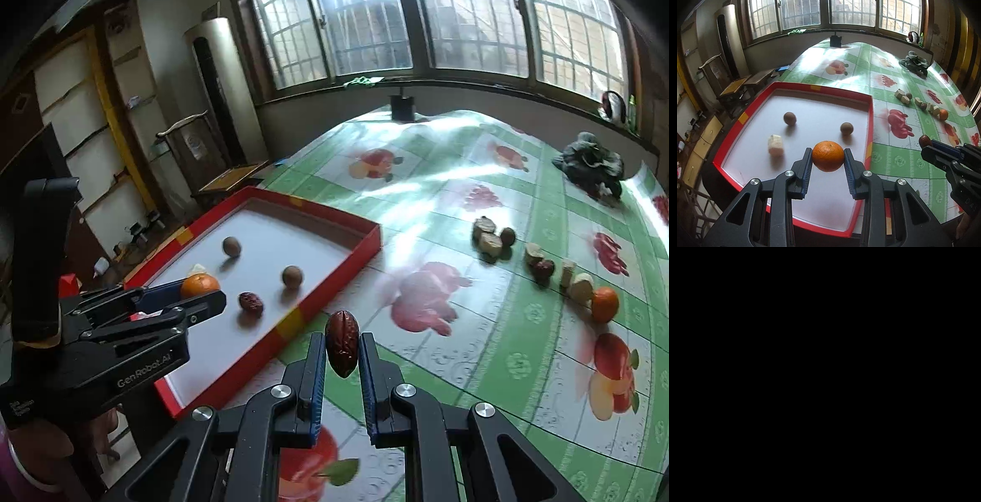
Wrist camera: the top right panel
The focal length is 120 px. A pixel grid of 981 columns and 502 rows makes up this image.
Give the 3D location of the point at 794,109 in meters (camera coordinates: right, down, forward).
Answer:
(-0.073, -0.034, 0.253)

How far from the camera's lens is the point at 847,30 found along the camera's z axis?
984 millimetres

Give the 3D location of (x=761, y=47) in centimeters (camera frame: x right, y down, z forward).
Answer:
(-98.0, -112.5, 124.5)

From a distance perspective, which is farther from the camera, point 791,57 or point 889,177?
point 791,57

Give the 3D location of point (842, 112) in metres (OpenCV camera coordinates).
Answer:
(0.032, -0.023, 0.244)

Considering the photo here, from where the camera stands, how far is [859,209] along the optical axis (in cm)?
10.6

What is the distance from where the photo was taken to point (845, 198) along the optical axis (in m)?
0.138

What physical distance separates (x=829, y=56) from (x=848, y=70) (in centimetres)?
10.1

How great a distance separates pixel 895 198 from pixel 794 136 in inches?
7.22

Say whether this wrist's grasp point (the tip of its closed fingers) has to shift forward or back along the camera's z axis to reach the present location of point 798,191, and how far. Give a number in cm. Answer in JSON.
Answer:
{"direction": "back", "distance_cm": 6.4}

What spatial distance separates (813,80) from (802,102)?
0.107 meters

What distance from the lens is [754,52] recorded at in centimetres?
129.6

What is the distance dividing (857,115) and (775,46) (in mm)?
1637

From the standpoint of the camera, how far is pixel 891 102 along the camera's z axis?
27.5 centimetres

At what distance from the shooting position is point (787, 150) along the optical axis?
187mm

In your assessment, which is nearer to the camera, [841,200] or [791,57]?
[841,200]

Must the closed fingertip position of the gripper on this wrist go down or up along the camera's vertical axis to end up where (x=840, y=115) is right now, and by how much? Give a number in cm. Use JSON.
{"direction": "up", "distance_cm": 5.2}

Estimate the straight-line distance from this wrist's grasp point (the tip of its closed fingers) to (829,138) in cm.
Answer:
7.3

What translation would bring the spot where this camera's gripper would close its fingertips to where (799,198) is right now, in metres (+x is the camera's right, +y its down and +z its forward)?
(-0.019, 0.016, -0.064)

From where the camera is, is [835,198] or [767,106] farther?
[767,106]

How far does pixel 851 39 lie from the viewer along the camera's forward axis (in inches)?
41.55

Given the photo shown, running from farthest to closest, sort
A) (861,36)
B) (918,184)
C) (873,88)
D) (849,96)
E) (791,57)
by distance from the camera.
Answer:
(791,57) > (861,36) > (873,88) > (849,96) > (918,184)

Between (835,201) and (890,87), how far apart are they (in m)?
0.345

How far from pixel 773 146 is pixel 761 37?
200.2 centimetres

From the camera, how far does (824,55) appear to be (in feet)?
1.336

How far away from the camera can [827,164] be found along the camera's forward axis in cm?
10.2

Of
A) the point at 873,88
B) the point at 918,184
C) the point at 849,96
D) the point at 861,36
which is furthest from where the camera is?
the point at 861,36
